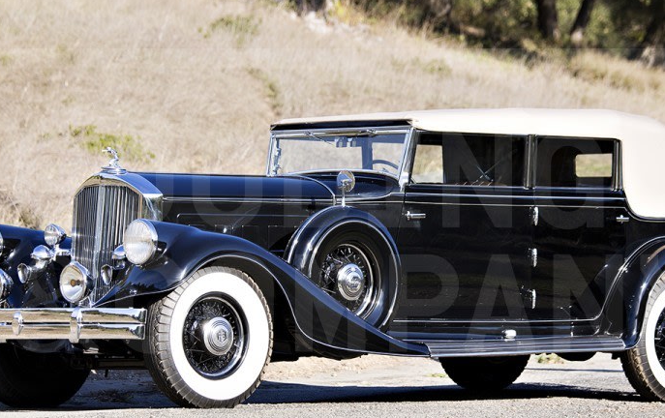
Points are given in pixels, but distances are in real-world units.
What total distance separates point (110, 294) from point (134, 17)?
89.2 ft

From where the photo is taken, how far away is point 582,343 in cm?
1566

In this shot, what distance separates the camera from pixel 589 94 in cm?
4981

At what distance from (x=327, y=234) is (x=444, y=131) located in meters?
1.98

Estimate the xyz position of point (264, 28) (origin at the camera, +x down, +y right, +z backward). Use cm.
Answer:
(-356, -134, -4270)

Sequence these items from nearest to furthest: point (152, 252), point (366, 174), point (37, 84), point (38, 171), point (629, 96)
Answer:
point (152, 252), point (366, 174), point (38, 171), point (37, 84), point (629, 96)

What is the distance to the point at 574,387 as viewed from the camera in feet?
61.4

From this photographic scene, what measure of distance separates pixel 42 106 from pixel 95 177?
17.6 meters

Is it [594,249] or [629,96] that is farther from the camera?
[629,96]

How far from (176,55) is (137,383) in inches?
792

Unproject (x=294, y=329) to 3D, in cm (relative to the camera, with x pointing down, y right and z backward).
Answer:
(75, -23, -1340)

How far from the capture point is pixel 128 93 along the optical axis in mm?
34451

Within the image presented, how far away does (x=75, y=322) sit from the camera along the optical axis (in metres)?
12.1

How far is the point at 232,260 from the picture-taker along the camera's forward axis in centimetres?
1293

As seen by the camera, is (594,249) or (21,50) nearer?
(594,249)

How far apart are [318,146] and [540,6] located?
50.5 meters

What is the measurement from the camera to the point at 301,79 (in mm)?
39080

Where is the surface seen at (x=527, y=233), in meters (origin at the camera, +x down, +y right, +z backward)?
(0.18, 1.43, -15.85)

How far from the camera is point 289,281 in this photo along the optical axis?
1324cm

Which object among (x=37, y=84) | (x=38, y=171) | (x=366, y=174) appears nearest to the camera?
(x=366, y=174)

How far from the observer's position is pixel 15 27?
3546 cm

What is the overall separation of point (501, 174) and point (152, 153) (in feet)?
50.3

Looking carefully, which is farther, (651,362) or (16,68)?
(16,68)
